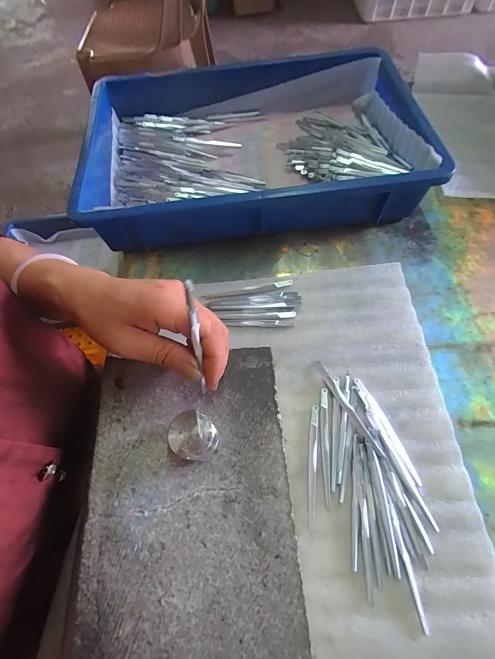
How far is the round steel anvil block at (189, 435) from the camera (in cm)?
24.3
